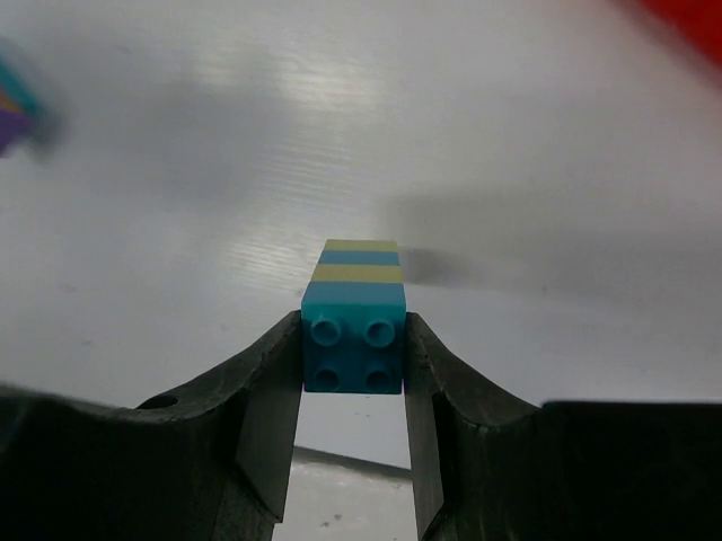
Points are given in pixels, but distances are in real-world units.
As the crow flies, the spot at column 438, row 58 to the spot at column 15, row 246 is 31.0 cm.
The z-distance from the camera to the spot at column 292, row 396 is 12.3 cm.
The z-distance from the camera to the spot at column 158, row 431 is 4.8 cm.
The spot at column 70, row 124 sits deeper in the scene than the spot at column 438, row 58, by 4.1 cm.
